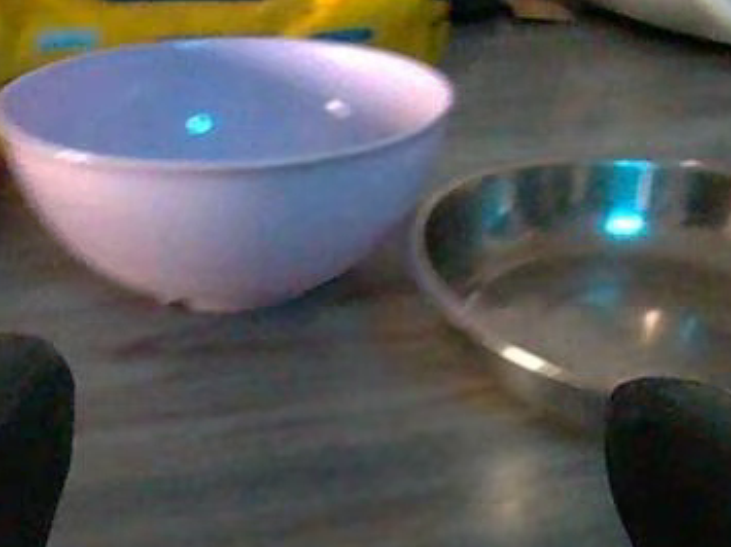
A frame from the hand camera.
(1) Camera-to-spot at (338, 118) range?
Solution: 11.6 inches
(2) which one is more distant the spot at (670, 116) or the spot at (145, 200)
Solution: The spot at (670, 116)
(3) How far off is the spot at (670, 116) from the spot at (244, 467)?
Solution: 13.2 inches
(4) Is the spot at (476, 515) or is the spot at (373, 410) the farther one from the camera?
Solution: The spot at (373, 410)
